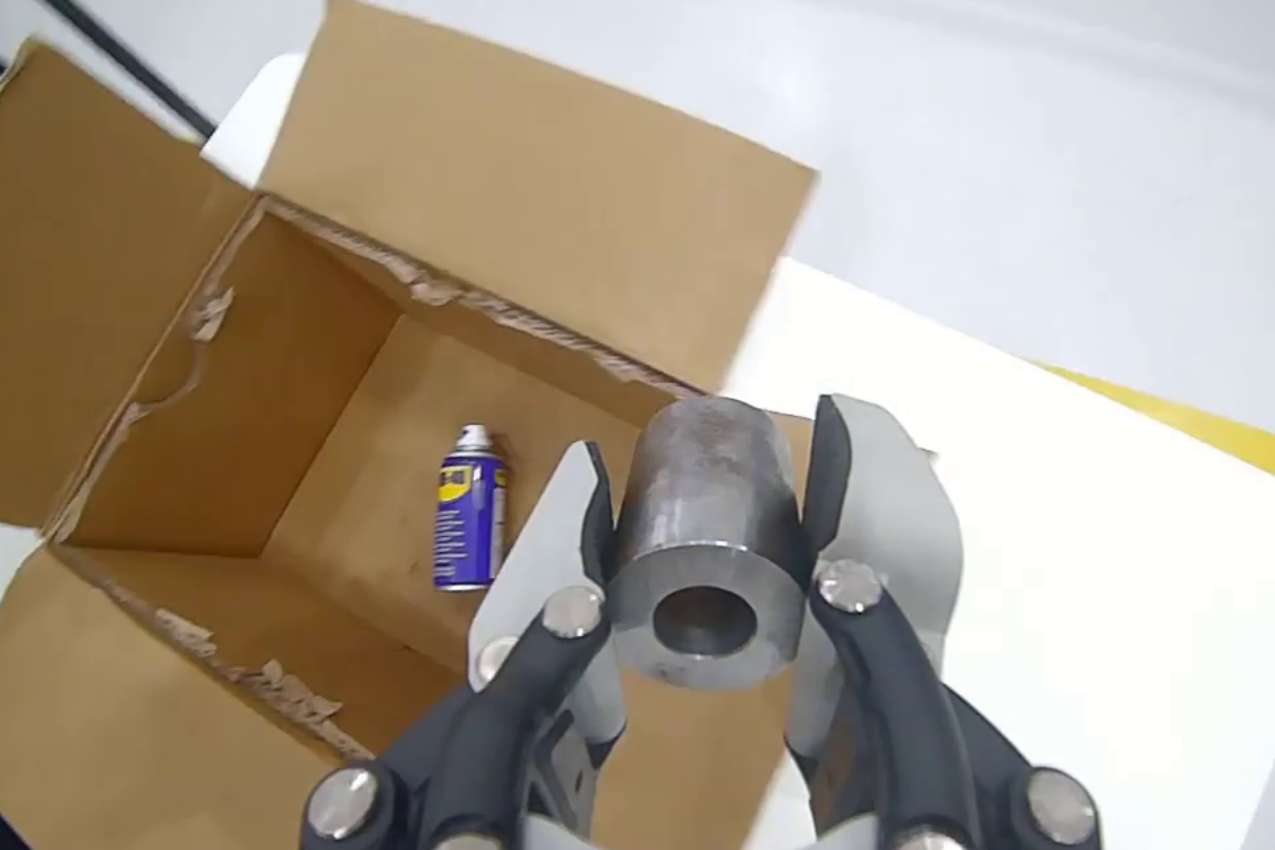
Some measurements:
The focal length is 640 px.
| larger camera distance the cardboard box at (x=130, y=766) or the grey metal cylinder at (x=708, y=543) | cardboard box |
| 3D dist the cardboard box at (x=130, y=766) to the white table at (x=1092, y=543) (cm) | 55.3 |
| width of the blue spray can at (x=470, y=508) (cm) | 4.4 |
